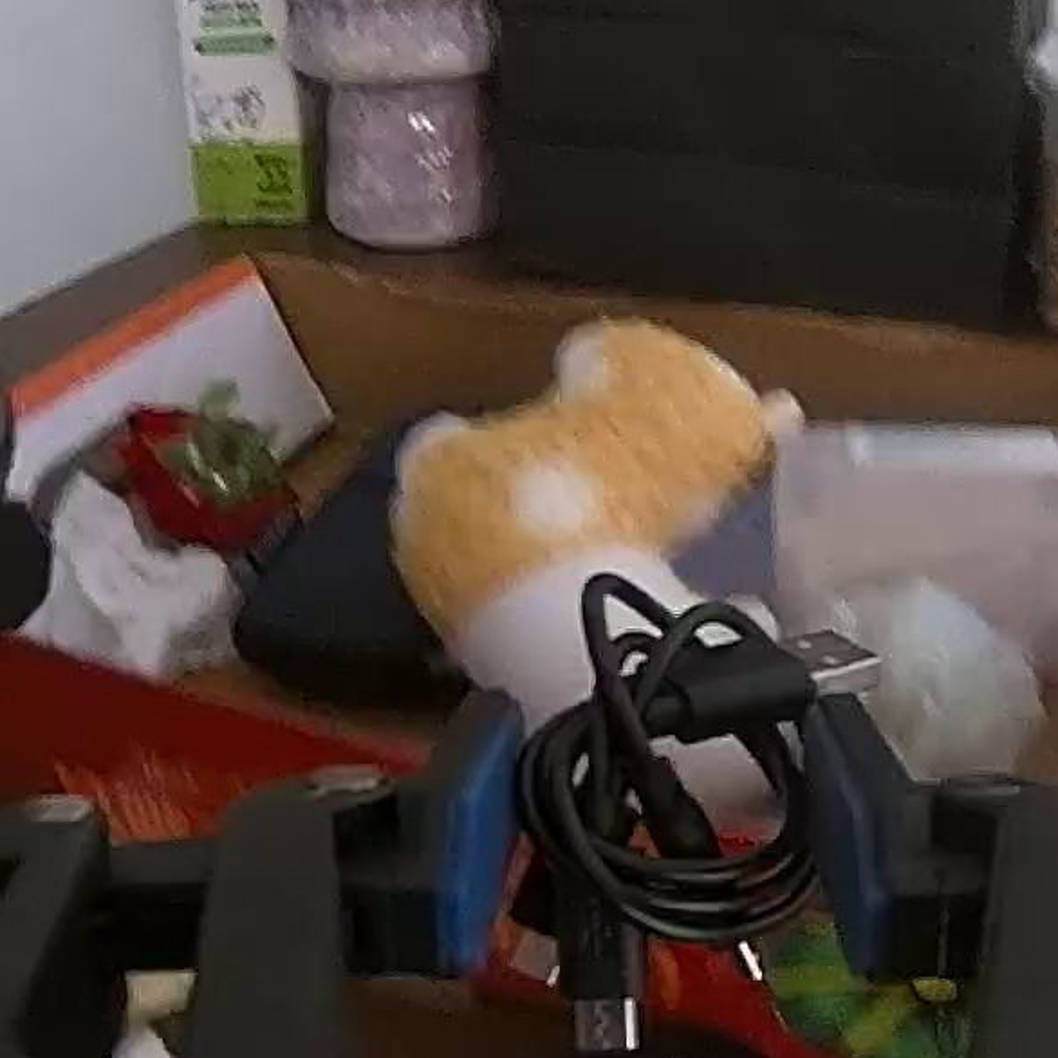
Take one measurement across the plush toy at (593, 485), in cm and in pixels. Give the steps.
Actual size ~ 10.2 cm
Endpoints: (430, 619), (735, 370)
Size in the image = sqrt((735 - 430)**2 + (619 - 370)**2) = 394 px
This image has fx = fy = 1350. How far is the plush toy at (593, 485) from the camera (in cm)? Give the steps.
Distance from the camera = focal length * actual size / size in the image = 1350 * 10.2 / 394 = 34.9 cm
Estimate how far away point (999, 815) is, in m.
0.094
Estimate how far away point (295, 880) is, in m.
0.079
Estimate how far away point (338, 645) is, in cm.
34.4
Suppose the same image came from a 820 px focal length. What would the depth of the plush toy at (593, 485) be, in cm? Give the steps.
Distance from the camera = focal length * actual size / size in the image = 820 * 10.2 / 394 = 21.2 cm
